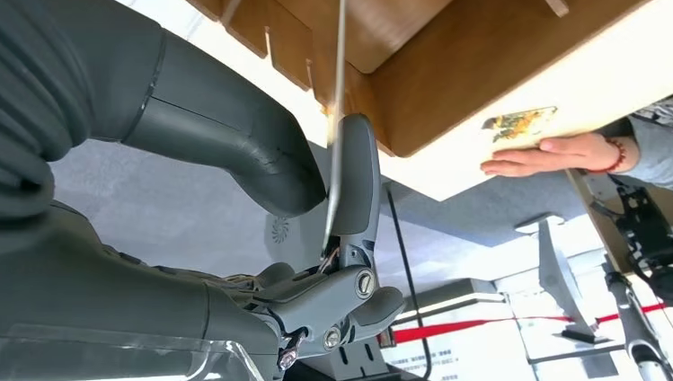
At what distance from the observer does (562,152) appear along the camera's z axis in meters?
0.529

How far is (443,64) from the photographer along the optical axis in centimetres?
21.7

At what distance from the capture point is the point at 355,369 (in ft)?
3.423

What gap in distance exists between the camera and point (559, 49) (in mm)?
176

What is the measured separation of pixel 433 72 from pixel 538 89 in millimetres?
256

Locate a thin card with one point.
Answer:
(336,119)

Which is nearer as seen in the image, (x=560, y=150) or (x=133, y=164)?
(x=560, y=150)

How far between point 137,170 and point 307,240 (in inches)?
44.10

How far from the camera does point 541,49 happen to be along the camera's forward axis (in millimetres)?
182

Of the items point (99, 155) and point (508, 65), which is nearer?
point (508, 65)

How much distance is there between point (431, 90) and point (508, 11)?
0.051 metres

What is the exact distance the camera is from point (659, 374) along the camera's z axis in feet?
5.006

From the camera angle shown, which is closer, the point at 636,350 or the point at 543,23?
the point at 543,23

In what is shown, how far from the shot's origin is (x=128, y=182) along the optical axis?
76.85 inches

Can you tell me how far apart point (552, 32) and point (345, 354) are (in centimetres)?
102.5

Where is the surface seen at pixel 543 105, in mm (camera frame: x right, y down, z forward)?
(233, -95, 446)

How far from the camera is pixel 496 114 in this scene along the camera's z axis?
1.453 feet

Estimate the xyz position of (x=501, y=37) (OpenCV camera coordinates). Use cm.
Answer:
(8.2, -7.6, 19.7)
